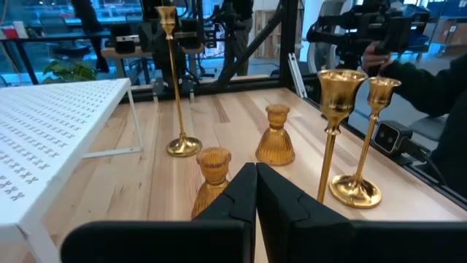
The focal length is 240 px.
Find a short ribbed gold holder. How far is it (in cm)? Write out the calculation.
Position in the image: (274, 150)
Endpoints: (275, 104), (275, 164)
Apparent size = 164 − 104 = 60 px
True size ≈ 10.8 cm
Distance from the camera = focal length × true size ÷ apparent size = 240 × 10.8 ÷ 60 = 43.2 cm
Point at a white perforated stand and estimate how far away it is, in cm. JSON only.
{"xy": [55, 114], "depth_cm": 28.1}
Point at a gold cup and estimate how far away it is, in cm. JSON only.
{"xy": [355, 192], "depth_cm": 34.4}
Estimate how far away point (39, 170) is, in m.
0.179
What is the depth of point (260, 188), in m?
0.086
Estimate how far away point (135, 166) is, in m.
0.447
